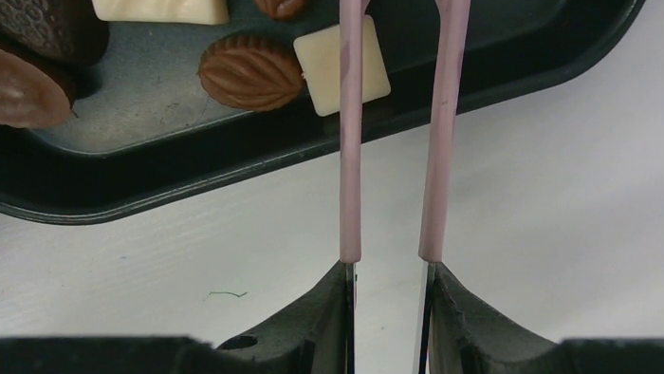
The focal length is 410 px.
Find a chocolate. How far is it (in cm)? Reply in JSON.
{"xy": [251, 79], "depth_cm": 13.5}
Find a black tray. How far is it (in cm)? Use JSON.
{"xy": [154, 145], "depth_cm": 15.3}
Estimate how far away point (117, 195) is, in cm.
14.1
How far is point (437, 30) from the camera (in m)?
0.154
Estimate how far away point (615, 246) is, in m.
0.236
